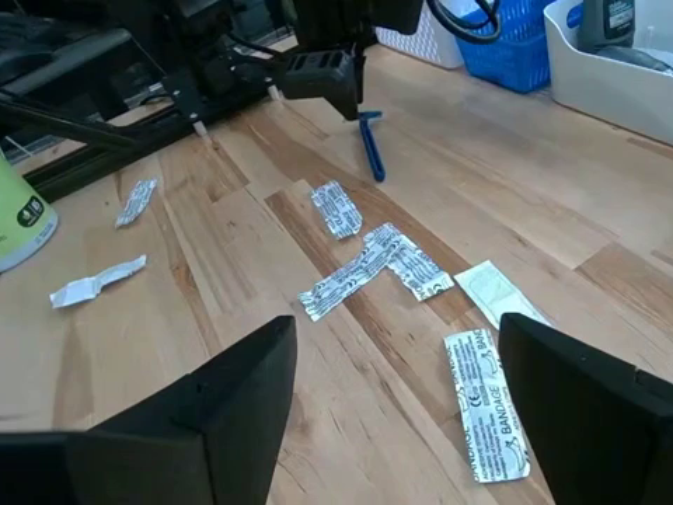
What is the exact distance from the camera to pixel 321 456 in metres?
0.250

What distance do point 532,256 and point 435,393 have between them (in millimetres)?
120

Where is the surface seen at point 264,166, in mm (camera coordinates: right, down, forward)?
(-76, -92, 491)

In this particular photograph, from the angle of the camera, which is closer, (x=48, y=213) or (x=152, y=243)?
(x=152, y=243)

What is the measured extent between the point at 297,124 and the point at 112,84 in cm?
51.9

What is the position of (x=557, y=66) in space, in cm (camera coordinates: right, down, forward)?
(19.7, -16.5, 39.2)

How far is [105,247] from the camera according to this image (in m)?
0.465

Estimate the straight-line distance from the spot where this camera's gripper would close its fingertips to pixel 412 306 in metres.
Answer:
0.200

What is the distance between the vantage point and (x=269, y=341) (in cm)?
8.9

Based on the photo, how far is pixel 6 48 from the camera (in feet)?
2.658

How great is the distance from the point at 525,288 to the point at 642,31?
0.333m

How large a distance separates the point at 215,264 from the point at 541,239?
0.263 metres

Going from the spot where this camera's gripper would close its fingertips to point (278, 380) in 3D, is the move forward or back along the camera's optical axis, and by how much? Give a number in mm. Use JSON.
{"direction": "back", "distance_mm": 19}

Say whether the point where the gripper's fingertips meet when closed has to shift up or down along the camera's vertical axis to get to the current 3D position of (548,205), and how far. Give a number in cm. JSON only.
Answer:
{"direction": "up", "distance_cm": 5.4}

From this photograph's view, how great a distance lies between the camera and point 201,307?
363 millimetres

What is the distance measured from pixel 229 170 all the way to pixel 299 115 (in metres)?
0.114

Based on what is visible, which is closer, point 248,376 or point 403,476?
point 248,376

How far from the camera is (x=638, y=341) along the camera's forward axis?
0.792ft

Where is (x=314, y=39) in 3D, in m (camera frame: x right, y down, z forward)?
(-0.018, -0.182, 0.390)

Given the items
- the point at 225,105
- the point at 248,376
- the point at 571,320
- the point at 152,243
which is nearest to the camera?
the point at 248,376

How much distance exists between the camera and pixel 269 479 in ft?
0.282

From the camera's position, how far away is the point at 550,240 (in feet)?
1.012

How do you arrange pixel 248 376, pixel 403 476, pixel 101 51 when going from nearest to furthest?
pixel 248 376 → pixel 403 476 → pixel 101 51

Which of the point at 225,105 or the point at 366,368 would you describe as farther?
the point at 225,105

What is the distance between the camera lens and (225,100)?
59.7 cm

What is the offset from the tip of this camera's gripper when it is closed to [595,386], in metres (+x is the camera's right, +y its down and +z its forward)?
(0.023, 0.002, -0.040)

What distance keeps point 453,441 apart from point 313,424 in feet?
0.265
